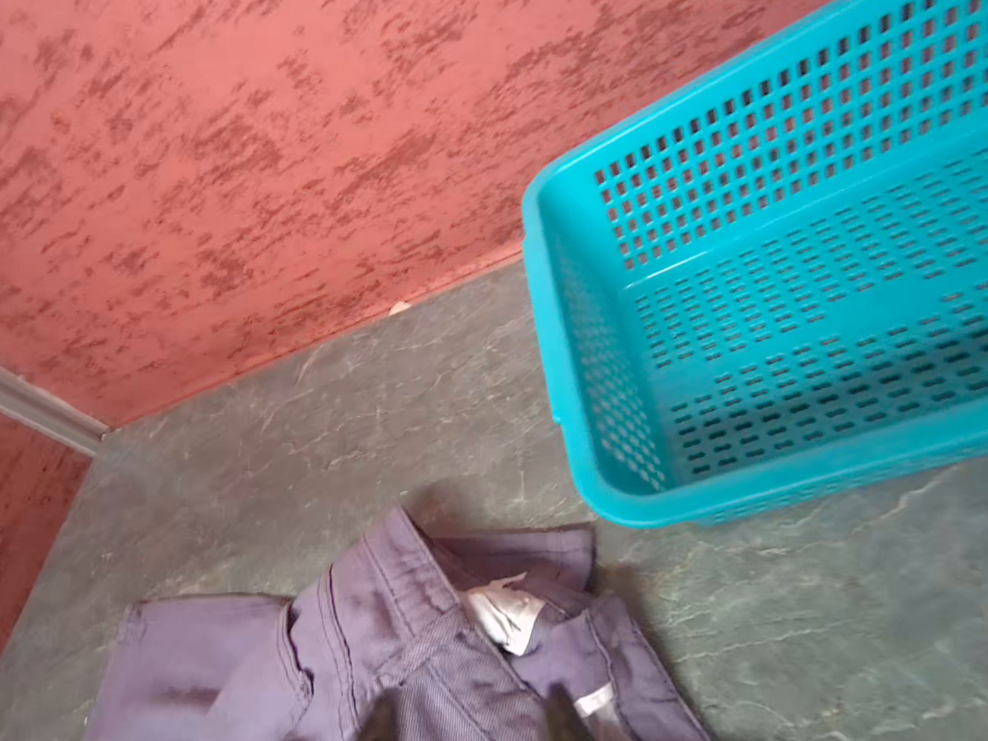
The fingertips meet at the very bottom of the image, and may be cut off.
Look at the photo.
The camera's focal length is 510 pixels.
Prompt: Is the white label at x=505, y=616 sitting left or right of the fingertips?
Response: Right, that's it.

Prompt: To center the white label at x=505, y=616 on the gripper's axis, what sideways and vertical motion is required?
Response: Go 2.1 centimetres to the right and 11.6 centimetres down.

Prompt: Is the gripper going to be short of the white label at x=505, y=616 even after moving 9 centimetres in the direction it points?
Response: yes

